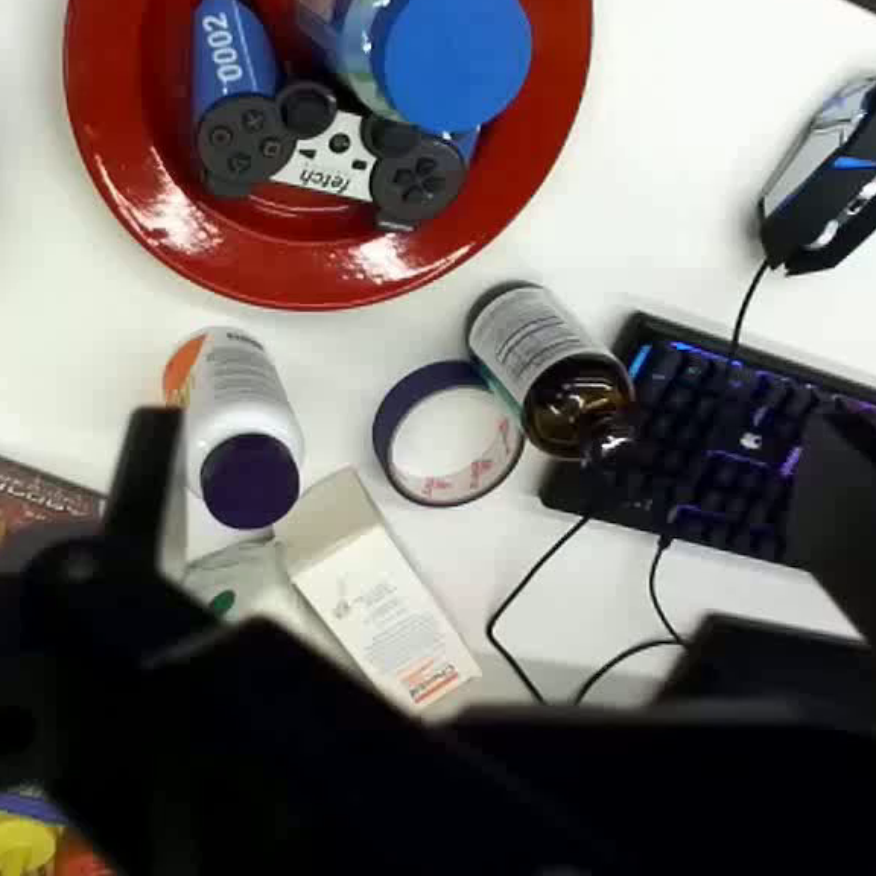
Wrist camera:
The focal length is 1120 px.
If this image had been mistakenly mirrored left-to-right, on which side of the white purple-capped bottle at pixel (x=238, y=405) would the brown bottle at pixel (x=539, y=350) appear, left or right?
left
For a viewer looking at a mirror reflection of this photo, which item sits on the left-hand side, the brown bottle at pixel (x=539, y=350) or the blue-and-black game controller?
the brown bottle
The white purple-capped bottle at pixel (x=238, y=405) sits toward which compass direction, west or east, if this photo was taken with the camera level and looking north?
west
